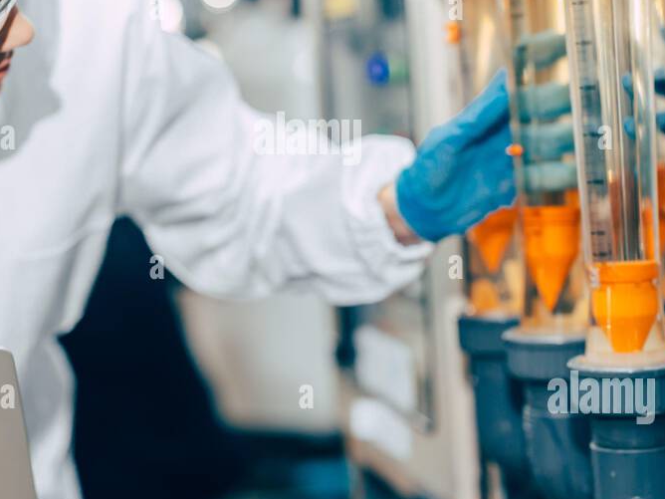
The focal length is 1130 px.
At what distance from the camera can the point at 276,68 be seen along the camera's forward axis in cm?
277

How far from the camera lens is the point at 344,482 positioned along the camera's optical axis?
2980 mm

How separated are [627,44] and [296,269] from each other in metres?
0.53

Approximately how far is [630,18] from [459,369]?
0.67m

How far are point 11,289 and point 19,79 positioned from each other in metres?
0.23

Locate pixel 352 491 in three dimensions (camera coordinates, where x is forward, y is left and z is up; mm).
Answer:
(2211, -39, -467)

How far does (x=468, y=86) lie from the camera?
1.39m

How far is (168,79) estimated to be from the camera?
1.31 meters

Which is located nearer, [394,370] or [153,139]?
[153,139]

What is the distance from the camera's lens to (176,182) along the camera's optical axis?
1.35 m

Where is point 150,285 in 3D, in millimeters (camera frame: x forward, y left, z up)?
(2596, 419, -82)

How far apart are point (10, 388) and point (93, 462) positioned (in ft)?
5.47

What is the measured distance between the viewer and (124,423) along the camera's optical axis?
2.63 metres

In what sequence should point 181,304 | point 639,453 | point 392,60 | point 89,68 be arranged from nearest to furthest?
point 639,453 < point 89,68 < point 392,60 < point 181,304

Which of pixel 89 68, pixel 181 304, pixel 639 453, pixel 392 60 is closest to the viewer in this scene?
pixel 639 453

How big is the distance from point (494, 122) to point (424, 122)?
0.32m

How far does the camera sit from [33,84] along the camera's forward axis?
1.24 metres

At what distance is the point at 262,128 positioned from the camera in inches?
54.9

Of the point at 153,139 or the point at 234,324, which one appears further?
the point at 234,324

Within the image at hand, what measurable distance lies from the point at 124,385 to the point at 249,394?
39cm

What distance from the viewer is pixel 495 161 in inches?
48.5

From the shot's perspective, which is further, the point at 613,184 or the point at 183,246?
the point at 183,246

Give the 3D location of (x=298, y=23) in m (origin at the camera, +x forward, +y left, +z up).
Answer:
(2.75, 0.08, 0.56)
